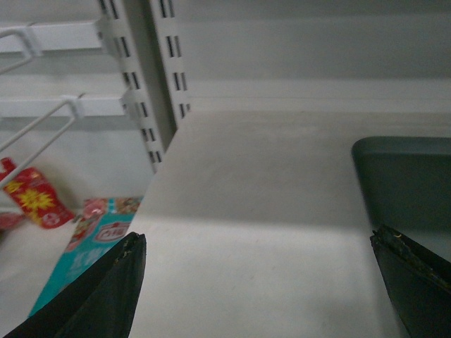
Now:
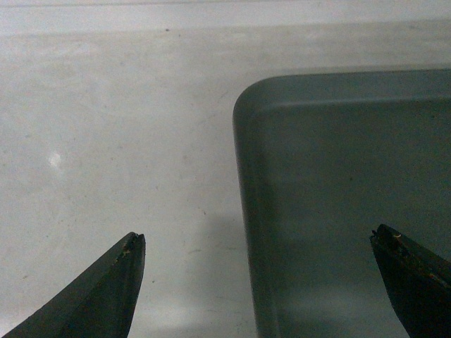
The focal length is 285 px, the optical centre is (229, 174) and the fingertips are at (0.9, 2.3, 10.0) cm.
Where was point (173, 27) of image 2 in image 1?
[305, 110]
